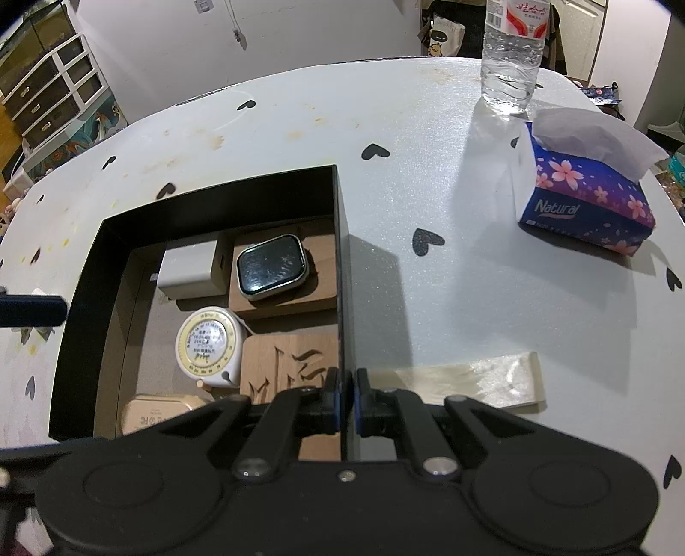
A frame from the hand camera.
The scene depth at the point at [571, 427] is 15.5 cm.
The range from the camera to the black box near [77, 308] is 16.7 cm.
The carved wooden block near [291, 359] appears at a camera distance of 17.6 cm.
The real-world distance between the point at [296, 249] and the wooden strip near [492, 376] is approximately 14.4 cm.
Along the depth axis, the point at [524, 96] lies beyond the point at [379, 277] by 5.5 cm.
